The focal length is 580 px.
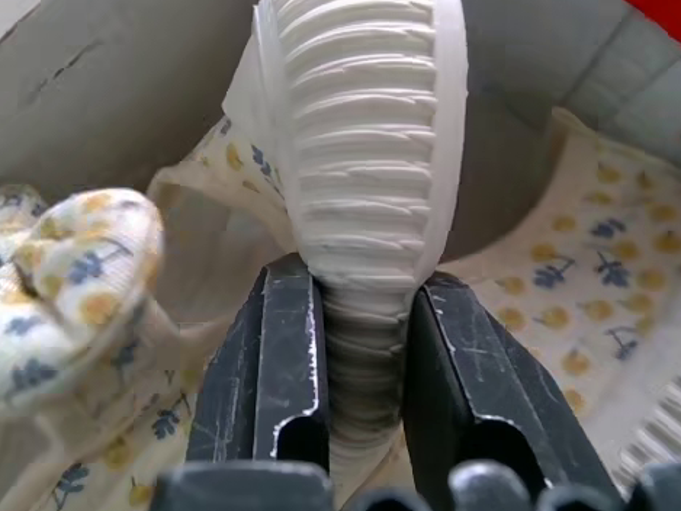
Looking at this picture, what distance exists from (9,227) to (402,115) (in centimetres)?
11.4

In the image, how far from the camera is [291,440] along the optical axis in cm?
6.1

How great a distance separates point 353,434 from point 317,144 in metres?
0.045

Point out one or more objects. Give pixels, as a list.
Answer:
- bow shoe (60, 283)

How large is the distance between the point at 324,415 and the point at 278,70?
0.047 m

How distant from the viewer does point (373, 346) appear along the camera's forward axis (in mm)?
81

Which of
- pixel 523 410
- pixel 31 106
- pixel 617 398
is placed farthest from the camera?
pixel 31 106

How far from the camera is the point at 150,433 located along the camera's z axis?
133 millimetres

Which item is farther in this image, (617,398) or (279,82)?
(617,398)

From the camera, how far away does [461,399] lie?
65 millimetres

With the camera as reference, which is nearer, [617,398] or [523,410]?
[523,410]

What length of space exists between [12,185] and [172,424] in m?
0.080

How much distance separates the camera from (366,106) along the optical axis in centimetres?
7.4

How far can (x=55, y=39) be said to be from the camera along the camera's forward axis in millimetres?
133

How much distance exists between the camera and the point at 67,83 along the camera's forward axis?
14.6cm

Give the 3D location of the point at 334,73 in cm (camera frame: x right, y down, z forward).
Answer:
(-0.1, -2.4, 7.5)

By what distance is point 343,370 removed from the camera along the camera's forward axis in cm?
8.3

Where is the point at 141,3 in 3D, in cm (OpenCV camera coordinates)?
(-5.2, -6.6, 14.6)
